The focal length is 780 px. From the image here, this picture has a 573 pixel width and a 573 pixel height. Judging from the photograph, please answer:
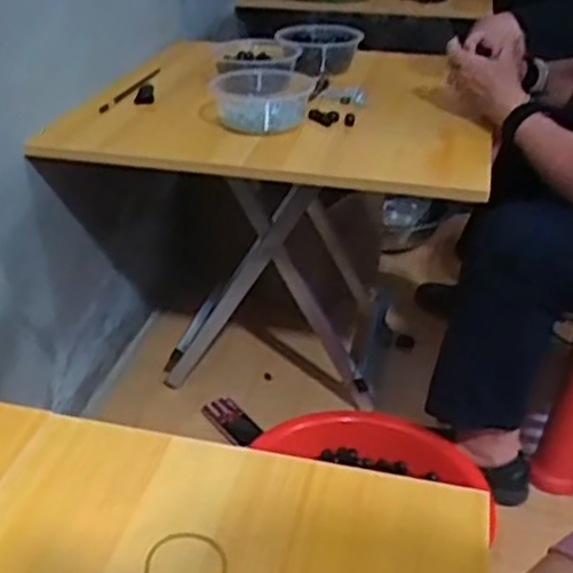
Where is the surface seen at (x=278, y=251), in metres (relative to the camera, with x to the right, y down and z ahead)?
(-0.013, -0.055, 1.222)

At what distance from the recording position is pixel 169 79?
1.282 m

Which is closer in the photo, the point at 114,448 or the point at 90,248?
the point at 114,448

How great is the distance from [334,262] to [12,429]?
103.1 centimetres

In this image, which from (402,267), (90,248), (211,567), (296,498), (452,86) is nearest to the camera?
(211,567)

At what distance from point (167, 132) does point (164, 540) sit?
0.792m

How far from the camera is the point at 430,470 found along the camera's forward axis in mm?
1144

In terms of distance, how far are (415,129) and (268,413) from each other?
0.598 m

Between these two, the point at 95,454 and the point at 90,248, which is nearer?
the point at 95,454

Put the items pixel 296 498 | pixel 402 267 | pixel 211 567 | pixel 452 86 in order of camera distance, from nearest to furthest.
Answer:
pixel 211 567 → pixel 296 498 → pixel 452 86 → pixel 402 267

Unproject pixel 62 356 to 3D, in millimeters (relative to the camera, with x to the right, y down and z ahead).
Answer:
(-363, 113, 1243)

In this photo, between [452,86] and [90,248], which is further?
[90,248]

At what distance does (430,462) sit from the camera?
45.03 inches

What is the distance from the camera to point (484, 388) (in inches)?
55.50

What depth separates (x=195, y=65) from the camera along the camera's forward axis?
4.270 feet

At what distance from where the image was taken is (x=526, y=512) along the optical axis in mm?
1165

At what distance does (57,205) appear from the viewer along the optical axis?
1.168 m

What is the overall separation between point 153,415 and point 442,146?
2.310ft

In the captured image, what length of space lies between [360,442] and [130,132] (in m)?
0.572

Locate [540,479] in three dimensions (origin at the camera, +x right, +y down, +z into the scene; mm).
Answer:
(382, 292, 1197)

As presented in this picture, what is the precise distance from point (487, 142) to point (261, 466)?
69.3 cm

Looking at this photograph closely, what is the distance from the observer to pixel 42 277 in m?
1.161

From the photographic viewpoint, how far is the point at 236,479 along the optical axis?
48.2 centimetres
